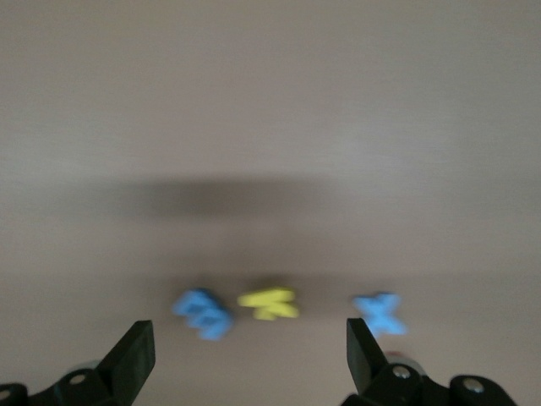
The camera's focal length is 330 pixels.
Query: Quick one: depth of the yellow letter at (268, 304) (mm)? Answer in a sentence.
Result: The camera sees the yellow letter at (268, 304) at a depth of 243 millimeters.
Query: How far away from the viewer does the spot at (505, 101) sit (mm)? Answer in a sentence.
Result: Looking through the camera, the spot at (505, 101) is about 224 millimeters away.
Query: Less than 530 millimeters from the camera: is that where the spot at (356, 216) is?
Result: yes
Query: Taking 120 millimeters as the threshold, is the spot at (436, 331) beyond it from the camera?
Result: yes
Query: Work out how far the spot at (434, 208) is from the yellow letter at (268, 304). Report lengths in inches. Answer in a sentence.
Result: Measured in 3D, the distance from the spot at (434, 208) to the yellow letter at (268, 304) is 5.5 inches.
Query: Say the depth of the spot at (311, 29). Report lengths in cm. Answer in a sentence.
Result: The distance from the camera to the spot at (311, 29) is 22.9 centimeters.
